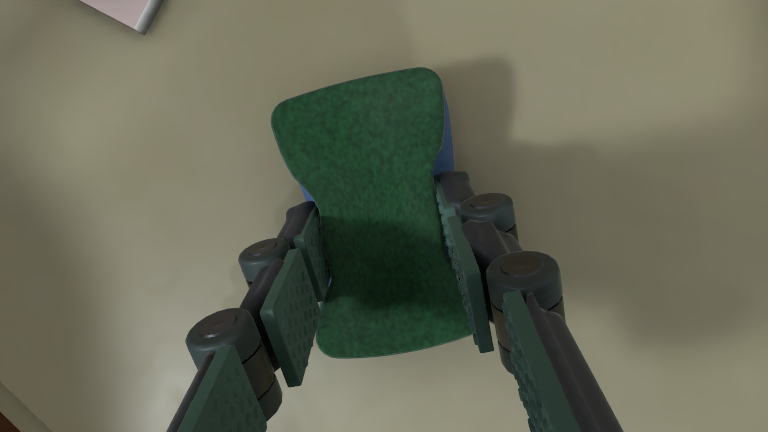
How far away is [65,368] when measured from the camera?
0.24 metres

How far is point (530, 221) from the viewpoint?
0.22 m

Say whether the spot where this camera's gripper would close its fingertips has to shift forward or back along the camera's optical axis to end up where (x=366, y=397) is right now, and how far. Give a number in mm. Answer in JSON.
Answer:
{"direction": "forward", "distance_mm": 57}

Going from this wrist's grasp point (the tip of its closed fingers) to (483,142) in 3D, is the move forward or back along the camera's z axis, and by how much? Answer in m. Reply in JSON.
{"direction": "forward", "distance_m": 0.057}

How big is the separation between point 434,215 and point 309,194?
4.5 centimetres

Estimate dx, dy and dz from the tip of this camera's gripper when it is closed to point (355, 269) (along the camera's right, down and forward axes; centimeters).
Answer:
(-0.9, 1.0, 0.3)

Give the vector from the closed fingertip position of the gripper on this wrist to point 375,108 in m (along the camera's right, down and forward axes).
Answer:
(-0.002, -0.047, 0.006)

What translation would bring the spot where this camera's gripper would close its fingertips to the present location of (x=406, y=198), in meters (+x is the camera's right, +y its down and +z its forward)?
(0.008, -0.015, 0.002)

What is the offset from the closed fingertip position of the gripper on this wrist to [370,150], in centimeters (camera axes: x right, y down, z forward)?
(-0.4, -3.2, 0.6)

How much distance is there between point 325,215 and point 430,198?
0.122 feet

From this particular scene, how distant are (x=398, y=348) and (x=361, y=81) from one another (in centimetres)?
9.5

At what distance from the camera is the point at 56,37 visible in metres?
0.25

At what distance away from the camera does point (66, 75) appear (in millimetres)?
253

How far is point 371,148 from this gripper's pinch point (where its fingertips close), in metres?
0.03

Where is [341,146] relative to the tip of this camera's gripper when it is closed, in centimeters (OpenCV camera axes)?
(-1.4, -3.3, 0.7)

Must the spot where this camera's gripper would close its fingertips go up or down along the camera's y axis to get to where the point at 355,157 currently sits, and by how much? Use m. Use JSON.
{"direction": "up", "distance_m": 0.029}

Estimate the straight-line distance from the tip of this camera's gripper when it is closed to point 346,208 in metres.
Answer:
0.02

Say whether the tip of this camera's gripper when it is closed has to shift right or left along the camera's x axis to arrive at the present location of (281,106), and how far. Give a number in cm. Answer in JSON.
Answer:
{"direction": "left", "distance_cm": 3.6}

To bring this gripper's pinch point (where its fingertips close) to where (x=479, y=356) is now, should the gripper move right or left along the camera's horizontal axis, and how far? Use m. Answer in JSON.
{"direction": "right", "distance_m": 0.043}

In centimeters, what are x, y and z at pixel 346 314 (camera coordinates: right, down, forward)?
(-1.3, 3.4, 17.3)
